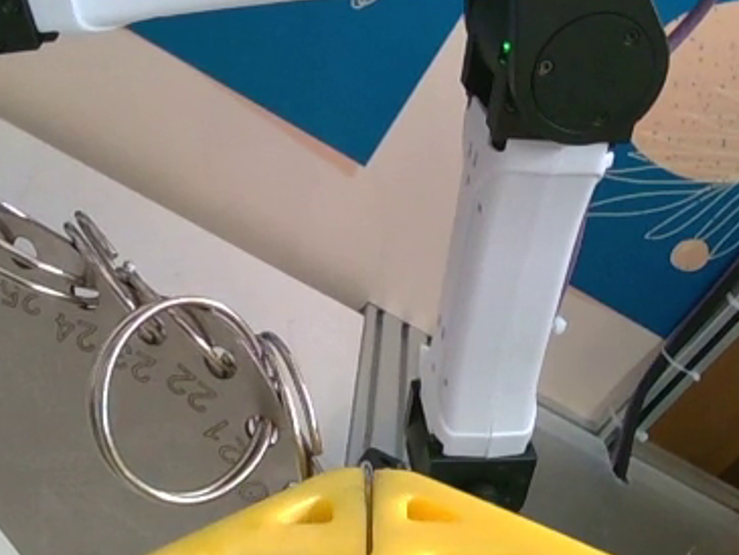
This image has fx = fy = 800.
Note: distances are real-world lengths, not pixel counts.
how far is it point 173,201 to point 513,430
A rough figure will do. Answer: 452mm.
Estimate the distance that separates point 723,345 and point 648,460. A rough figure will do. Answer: 162mm.
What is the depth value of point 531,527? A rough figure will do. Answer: 78mm.
